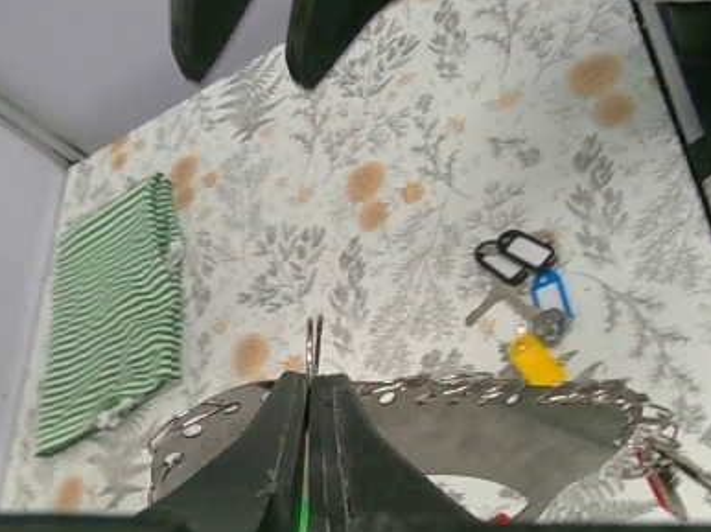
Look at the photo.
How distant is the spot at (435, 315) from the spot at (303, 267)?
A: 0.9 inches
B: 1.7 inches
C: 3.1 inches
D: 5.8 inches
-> D
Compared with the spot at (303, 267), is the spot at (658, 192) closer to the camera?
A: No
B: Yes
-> B
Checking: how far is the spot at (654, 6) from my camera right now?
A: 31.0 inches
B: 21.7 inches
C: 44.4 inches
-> B
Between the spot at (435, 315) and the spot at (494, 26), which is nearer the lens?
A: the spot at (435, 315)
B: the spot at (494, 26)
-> A
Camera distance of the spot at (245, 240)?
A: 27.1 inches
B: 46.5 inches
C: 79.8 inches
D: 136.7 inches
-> A
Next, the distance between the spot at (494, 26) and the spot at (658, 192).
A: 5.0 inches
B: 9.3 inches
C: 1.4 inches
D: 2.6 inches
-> B
